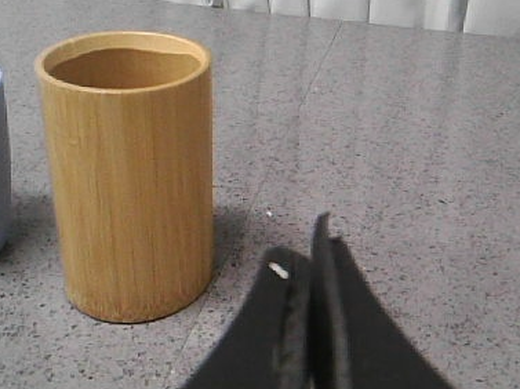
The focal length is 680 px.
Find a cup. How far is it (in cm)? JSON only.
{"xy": [126, 95], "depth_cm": 29.7}
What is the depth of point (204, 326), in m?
0.349
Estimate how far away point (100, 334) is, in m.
0.342
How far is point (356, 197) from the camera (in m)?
0.461
